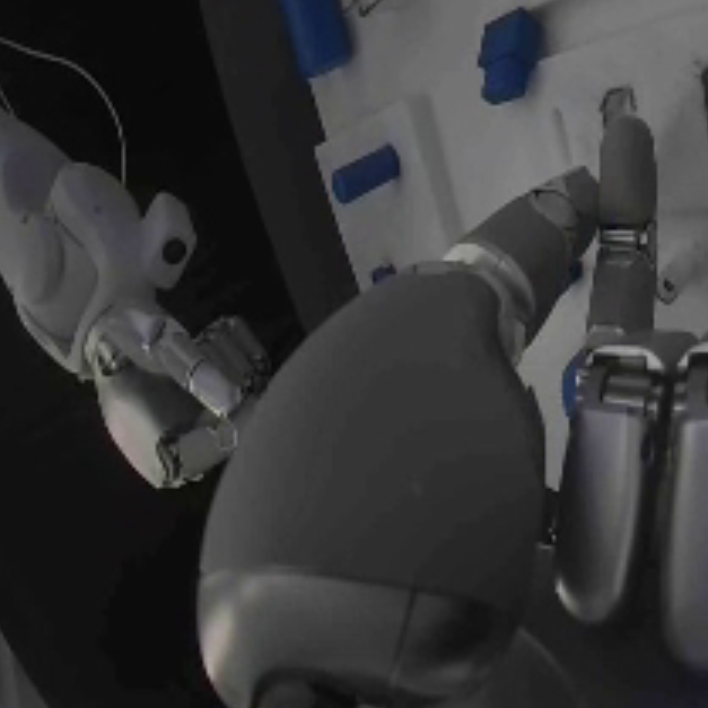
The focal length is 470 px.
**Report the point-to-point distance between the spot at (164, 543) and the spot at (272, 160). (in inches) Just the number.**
32.3

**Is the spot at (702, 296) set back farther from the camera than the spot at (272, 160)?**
no

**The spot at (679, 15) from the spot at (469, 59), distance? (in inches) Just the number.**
4.2

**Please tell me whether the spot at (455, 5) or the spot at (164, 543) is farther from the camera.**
spot at (164, 543)

